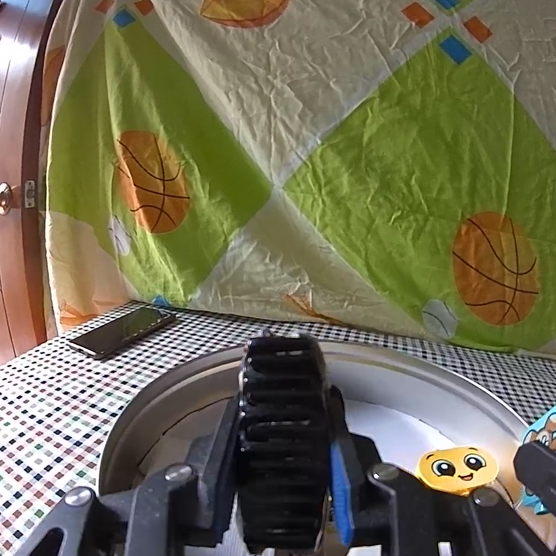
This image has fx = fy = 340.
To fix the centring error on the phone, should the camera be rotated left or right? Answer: Left
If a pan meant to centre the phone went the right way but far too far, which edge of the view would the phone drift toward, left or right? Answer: Right
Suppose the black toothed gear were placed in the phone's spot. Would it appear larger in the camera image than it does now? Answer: No
